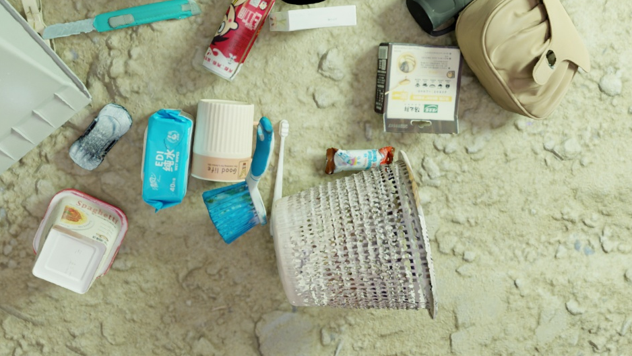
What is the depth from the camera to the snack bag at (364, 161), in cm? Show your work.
Edge pixels: (326, 161), (393, 159)
True size across the view ≈ 9.9 cm
Size in the image = √((393 − 326)² + (161 − 159)²) = 67 px
Focal length ≈ 620 px
Depth = focal length × true size ÷ size in the image = 620 × 9.9 ÷ 67 = 91.6 cm
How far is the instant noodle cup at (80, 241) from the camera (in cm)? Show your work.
Edge pixels: (96, 198), (58, 285)
True size across the view ≈ 13.1 cm
Size in the image = √((96 − 58)² + (285 − 198)²) = 95 px
Depth = focal length × true size ÷ size in the image = 620 × 13.1 ÷ 95 = 85.5 cm
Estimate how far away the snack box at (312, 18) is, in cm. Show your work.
Edge pixels: (269, 22), (356, 14)
True size across the view ≈ 11.4 cm
Size in the image = √((356 − 269)² + (22 − 14)²) = 87 px
Depth = focal length × true size ÷ size in the image = 620 × 11.4 ÷ 87 = 81.2 cm
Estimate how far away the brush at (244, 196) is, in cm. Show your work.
Edge pixels: (273, 128), (208, 213)
True size across the view ≈ 13.5 cm
Size in the image = √((273 − 208)² + (213 − 128)²) = 107 px
Depth = focal length × true size ÷ size in the image = 620 × 13.5 ÷ 107 = 78.2 cm
